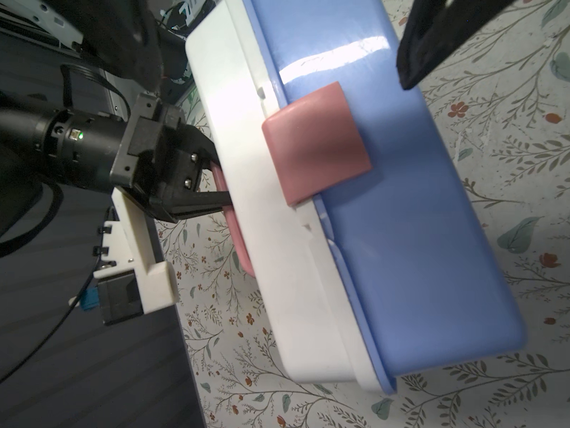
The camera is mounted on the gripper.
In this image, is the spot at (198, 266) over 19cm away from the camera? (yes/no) yes
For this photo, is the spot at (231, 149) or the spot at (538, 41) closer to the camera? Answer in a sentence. That's the spot at (231, 149).
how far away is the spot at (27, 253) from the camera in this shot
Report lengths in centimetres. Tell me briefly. Estimated at 41.9cm.
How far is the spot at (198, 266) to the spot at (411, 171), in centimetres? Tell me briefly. Estimated: 43.1cm.
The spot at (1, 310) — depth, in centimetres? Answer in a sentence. It's about 37.4cm away.
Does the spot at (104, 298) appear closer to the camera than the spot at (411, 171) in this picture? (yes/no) no
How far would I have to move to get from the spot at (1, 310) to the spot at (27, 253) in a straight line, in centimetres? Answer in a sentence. My estimate is 9.1cm.
